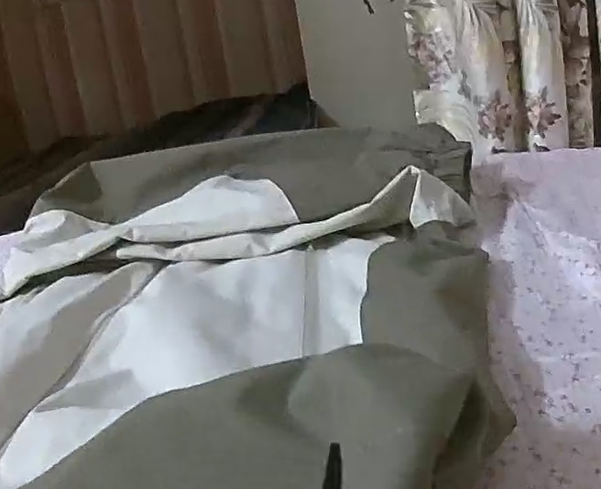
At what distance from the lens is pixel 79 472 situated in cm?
22.5

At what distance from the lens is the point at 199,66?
3405 millimetres

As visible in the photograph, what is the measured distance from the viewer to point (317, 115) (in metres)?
2.681

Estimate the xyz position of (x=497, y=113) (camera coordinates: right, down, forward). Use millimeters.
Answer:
(230, -162, 637)

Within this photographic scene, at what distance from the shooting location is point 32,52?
347.0cm

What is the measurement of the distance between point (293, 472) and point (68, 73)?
3869 mm

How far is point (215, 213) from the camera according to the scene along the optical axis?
0.491 m

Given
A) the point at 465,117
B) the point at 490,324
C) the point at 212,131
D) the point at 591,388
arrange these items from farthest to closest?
the point at 212,131
the point at 465,117
the point at 490,324
the point at 591,388

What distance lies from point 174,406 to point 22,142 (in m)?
4.027

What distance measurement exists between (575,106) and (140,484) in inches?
25.35

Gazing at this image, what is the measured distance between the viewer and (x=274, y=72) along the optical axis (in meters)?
3.350

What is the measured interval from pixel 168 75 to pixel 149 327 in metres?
3.359

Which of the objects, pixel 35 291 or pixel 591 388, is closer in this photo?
pixel 591 388

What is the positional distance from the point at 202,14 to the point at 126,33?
1.712 feet

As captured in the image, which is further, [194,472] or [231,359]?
[231,359]

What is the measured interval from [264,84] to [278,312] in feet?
10.501

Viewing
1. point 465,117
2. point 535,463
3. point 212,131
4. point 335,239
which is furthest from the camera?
point 212,131

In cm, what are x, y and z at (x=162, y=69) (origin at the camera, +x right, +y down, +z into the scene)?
(-89.8, -112.6, 343.7)

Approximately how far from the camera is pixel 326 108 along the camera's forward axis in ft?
9.265

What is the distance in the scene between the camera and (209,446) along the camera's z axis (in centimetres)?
23.2

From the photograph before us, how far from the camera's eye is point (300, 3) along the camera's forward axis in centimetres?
264.2

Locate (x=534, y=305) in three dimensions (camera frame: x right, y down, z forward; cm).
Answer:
(14.3, 3.6, 32.5)

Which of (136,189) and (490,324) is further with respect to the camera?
(136,189)
